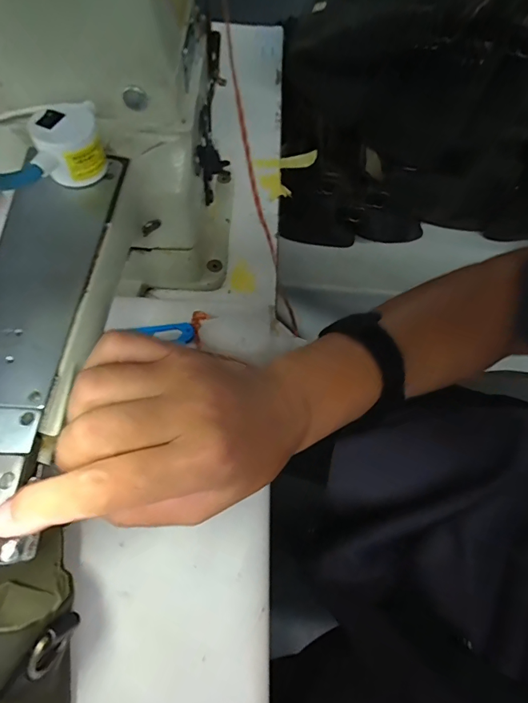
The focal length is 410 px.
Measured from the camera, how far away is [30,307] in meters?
0.217

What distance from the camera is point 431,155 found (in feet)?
1.851

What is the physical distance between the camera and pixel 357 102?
1.655 feet

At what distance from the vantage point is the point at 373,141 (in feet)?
1.792

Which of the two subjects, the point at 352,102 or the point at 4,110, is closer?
the point at 4,110

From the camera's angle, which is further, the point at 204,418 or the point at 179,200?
the point at 179,200

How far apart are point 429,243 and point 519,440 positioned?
0.413m

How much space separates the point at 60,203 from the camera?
24.8cm

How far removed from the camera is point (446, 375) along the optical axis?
0.314 meters

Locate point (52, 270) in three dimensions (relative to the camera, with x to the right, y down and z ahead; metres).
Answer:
(-0.117, -0.045, 0.229)

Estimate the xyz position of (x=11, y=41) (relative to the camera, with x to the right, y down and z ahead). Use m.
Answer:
(-0.149, -0.183, 0.243)

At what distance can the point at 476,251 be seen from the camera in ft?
2.407

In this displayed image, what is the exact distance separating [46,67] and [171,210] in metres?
0.111

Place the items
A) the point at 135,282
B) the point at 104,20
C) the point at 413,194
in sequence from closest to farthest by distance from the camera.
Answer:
the point at 104,20 → the point at 135,282 → the point at 413,194

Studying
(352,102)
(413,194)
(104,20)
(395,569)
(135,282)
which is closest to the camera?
(104,20)

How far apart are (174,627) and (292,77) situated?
1.938ft

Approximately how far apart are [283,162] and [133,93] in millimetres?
266

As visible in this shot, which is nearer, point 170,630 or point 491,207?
point 170,630

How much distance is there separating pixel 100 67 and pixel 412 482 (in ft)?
1.483

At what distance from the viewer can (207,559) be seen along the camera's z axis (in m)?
0.294

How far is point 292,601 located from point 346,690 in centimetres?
63.8

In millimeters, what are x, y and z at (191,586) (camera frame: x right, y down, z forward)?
(-51, 164, 287)

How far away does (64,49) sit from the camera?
0.245m
